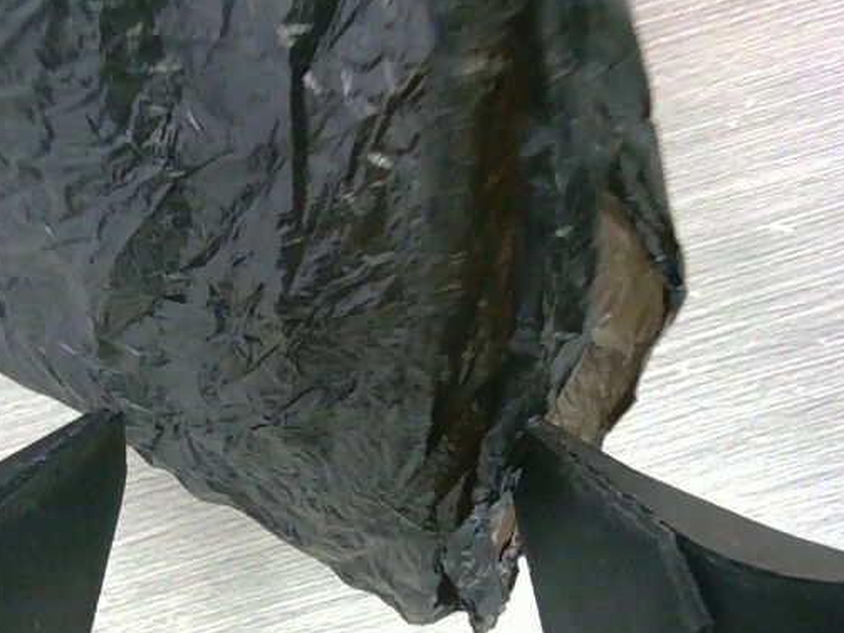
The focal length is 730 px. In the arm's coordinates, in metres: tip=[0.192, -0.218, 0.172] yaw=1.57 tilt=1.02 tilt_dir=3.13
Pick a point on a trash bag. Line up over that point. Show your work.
Trash bag: at (245, 177)
Going straight down, the gripper lands at: (314, 447)
Offset right in the image ~ -0.011 m
Offset up in the image ~ 0.038 m
Image right, in the arm's axes = (cos(yaw), sin(yaw)) = (cos(1.57), sin(1.57)) = (0.001, 1.000)
Image up, in the arm's axes = (-sin(yaw), cos(yaw)) = (-1.000, 0.001)
Move = offset right * image right + offset up * image up = -0.011 * (0.001, 1.000) + 0.038 * (-1.000, 0.001) = (-0.038, -0.011) m
New position = tip + move = (0.192, -0.218) + (-0.038, -0.011) = (0.154, -0.229) m
Distance to move = sqrt((-0.038)**2 + (-0.011)**2) = 0.040 m
Lined up before the move (within 0.02 m)? 0.040 >= 0.02, so no
